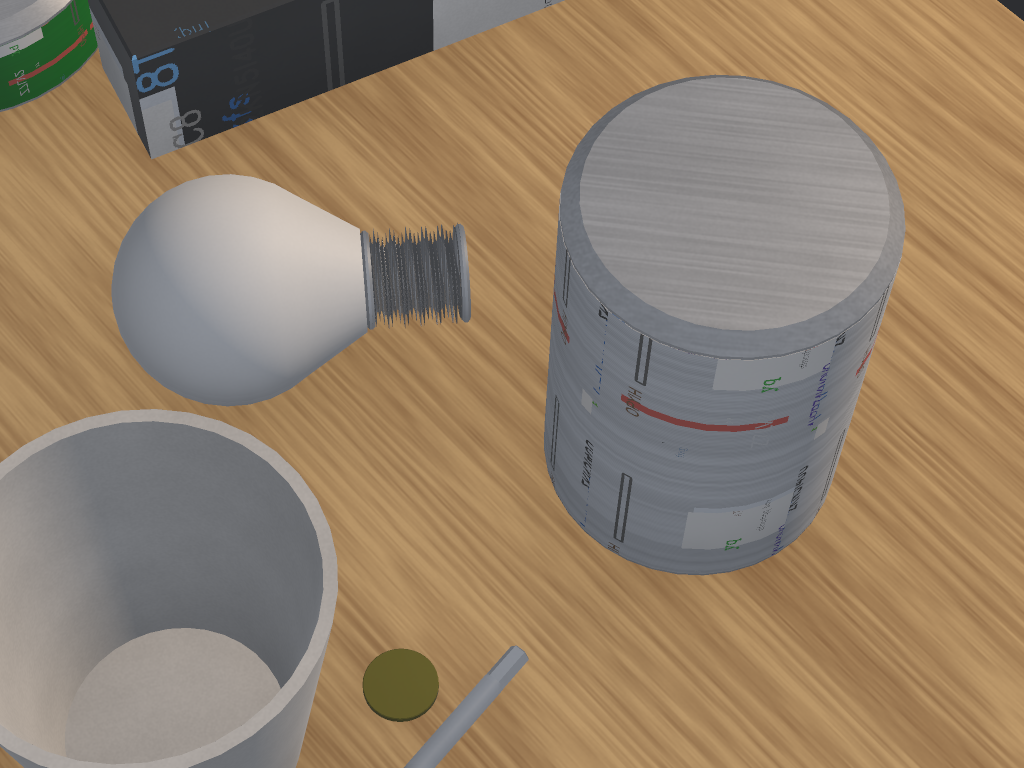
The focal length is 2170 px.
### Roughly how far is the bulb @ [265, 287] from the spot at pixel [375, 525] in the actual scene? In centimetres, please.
6.8cm

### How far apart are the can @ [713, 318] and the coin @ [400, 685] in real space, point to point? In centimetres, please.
13.1cm

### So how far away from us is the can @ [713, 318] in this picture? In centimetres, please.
44.6cm

